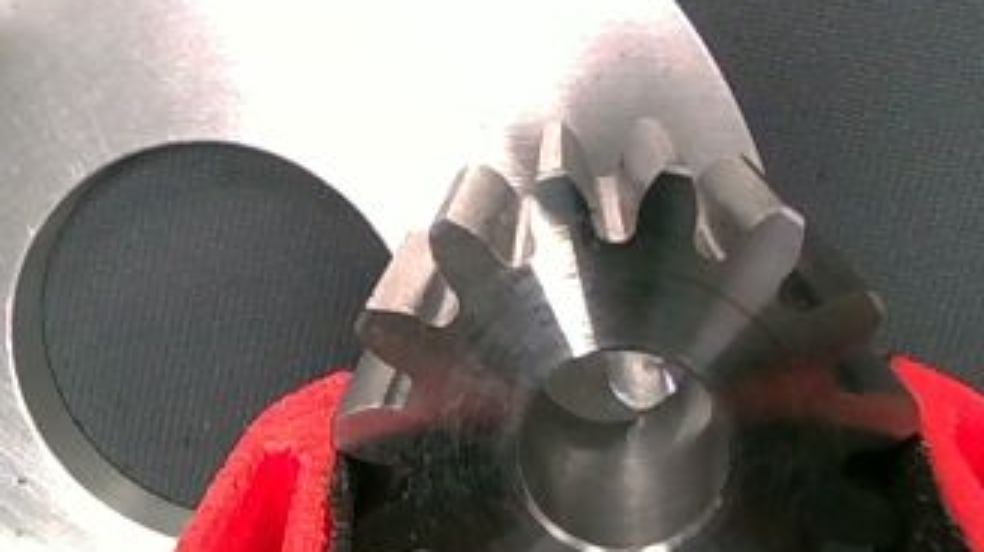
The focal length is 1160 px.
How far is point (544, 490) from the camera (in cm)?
8.2
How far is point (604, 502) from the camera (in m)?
0.083
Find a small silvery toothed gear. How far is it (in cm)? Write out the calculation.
Pixel: (580, 358)
Edge pixels: (367, 311), (890, 524)
Size in the image = sqrt((890 - 367)^2 + (524 - 311)^2) = 565 px
Real size ≈ 4.0 cm
Distance = focal length * real size / size in the image = 1160 * 4.0 / 565 = 8.2 cm
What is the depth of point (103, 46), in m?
0.137
